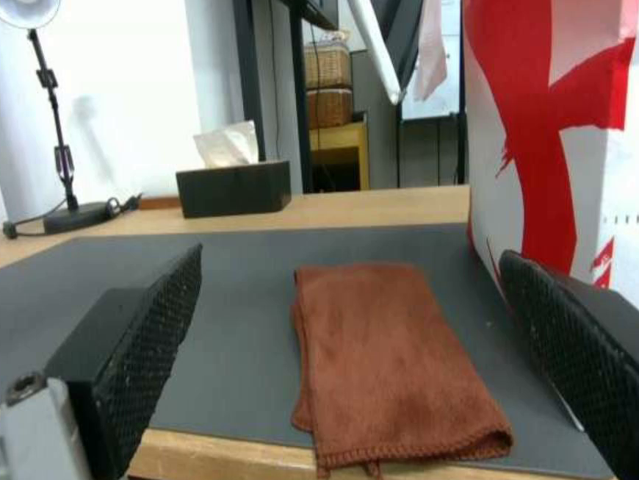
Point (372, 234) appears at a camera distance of 55.7 centimeters.
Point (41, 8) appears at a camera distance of 67.0 centimeters.
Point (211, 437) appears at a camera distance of 22.6 centimeters.
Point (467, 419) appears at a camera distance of 17.7 centimeters.
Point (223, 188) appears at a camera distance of 76.4 centimeters.
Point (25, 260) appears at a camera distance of 64.2 centimeters.
